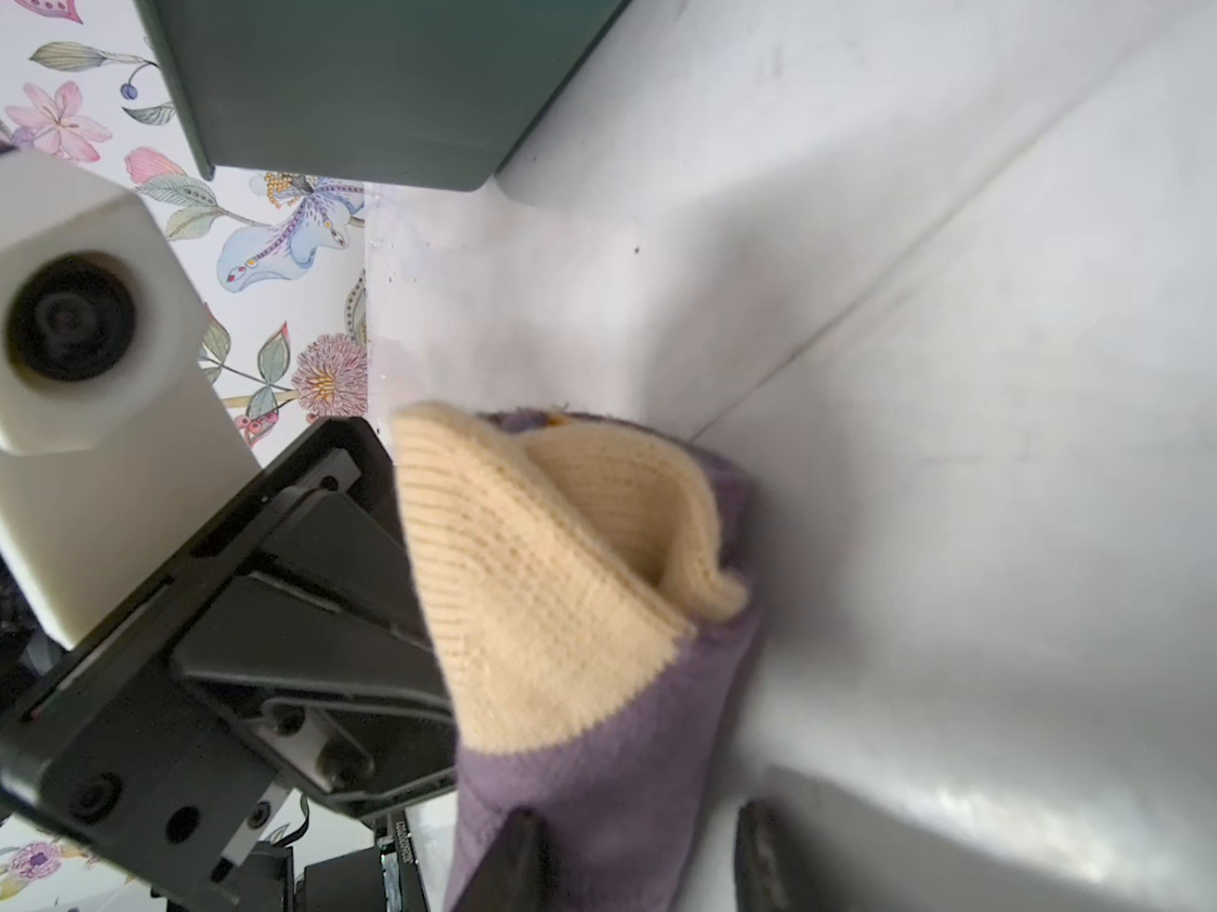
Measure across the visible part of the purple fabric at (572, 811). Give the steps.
True size ~ 3.8 cm
Edge pixels: (457, 776), (689, 847)
Apparent size = sqrt((689 - 457)**2 + (847 - 776)**2) = 243 px
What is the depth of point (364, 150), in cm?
17.1
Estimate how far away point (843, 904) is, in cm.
8.3
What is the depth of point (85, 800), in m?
0.112
